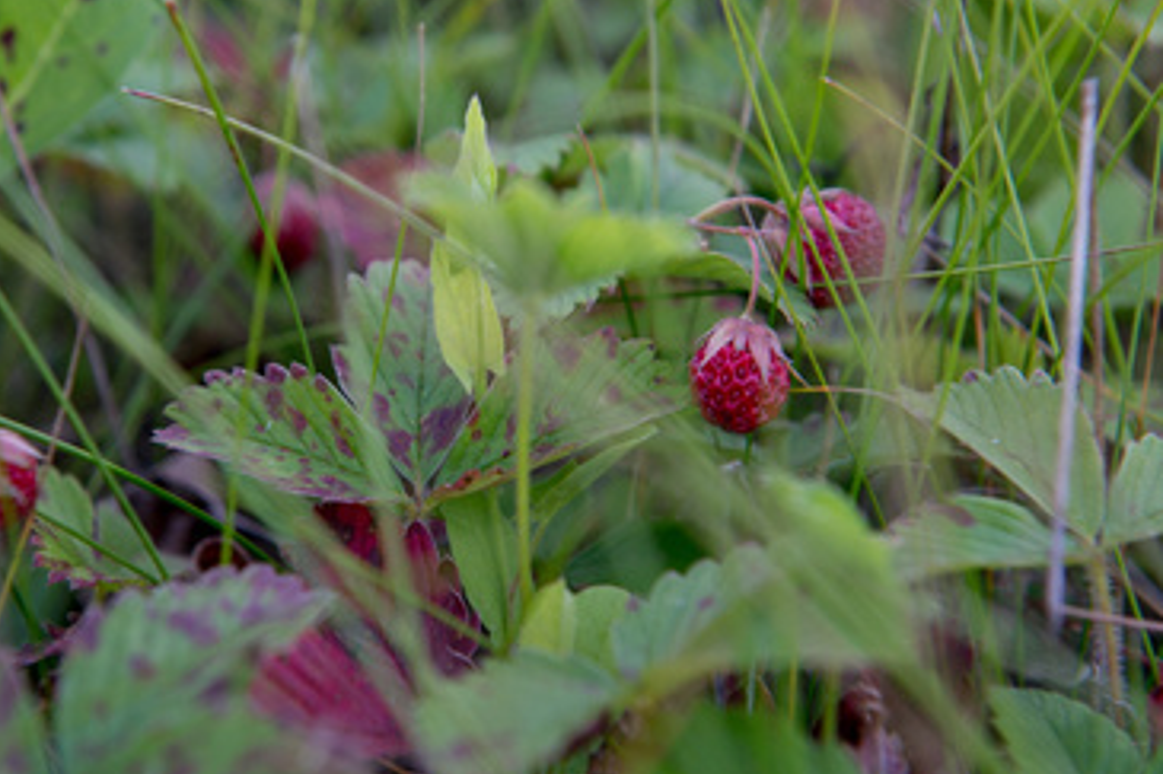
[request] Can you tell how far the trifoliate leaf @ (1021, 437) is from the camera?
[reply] Around 18 centimeters.
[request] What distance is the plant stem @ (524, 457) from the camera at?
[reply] Around 17 centimeters.
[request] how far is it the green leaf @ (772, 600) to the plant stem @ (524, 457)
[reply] Around 3 centimeters.
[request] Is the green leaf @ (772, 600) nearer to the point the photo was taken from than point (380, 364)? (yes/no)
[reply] Yes.
